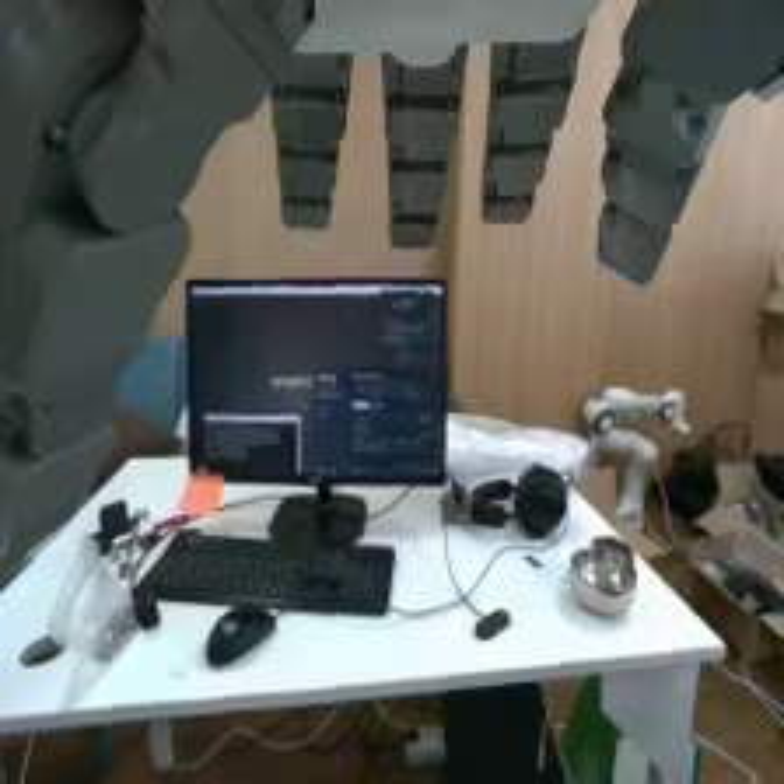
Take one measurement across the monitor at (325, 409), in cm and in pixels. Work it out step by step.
Physical span: about 54.0 cm
Opposite edges: (190, 409), (446, 409)
Span in the image = 446 - 190 = 256 px
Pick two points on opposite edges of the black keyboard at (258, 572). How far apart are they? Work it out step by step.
Physical span: about 43.5 cm
Opposite edges: (157, 565), (391, 583)
Span in the image = sqrt((391 - 157)^2 + (583 - 565)^2) = 235 px
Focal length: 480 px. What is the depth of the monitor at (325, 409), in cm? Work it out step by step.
Distance = focal length * physical span / span in the image = 480 * 54.0 / 256 = 101.2 cm
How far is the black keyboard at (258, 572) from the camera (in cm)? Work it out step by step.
Distance = focal length * physical span / span in the image = 480 * 43.5 / 235 = 88.9 cm
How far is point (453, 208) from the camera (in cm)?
263.1
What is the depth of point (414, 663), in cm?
70.9
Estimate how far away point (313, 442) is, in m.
1.014
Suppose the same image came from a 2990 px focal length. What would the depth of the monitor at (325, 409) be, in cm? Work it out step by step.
Distance = focal length * physical span / span in the image = 2990 * 54.0 / 256 = 630.7 cm
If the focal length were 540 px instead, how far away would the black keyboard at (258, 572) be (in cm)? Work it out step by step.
Distance = focal length * physical span / span in the image = 540 * 43.5 / 235 = 100.0 cm
